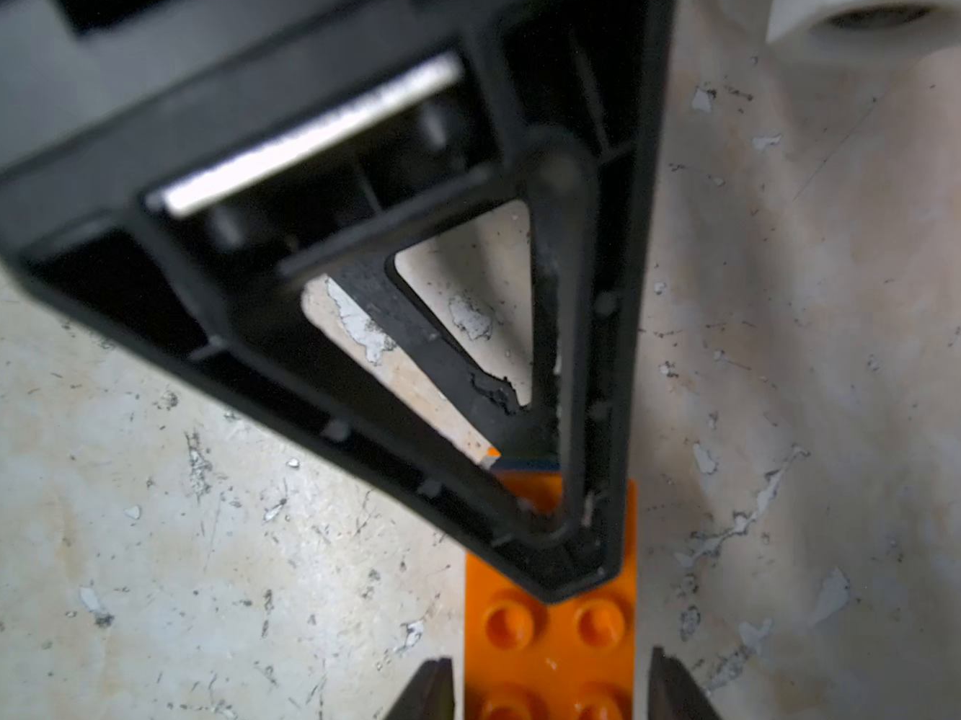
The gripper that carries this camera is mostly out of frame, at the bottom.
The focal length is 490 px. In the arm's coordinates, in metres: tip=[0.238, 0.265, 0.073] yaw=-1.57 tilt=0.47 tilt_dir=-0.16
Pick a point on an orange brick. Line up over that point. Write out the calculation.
Orange brick: at (551, 707)
Going straight down, the gripper lands at: (537, 687)
Error right in the image ≈ 0.003 m
Error up in the image ≈ -0.003 m
Image right, in the arm's axes = (cos(yaw), sin(yaw)) = (cos(-1.57), sin(-1.57)) = (0.001, -1.000)
Image up, in the arm's axes = (-sin(yaw), cos(yaw)) = (1.000, 0.001)
Move = error right · image right + error up · image up = 0.003 · (0.001, -1.000) + (-0.003) · (1.000, 0.001) = (-0.003, -0.003) m
Target = tip + move = (0.238, 0.265) + (-0.003, -0.003) = (0.235, 0.262) m
Distance to move = √((-0.003)² + (-0.003)²) = 0.004 m
Lined up to begin with (within 0.02 m)? 0.004 < 0.02, so yes
